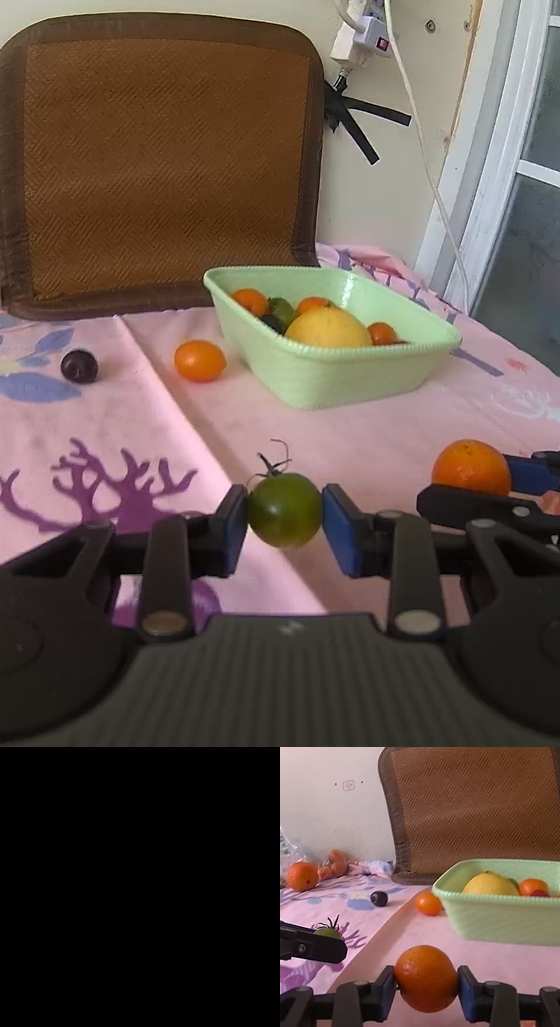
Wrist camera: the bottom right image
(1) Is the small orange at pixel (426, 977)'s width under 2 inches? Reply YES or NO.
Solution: YES.
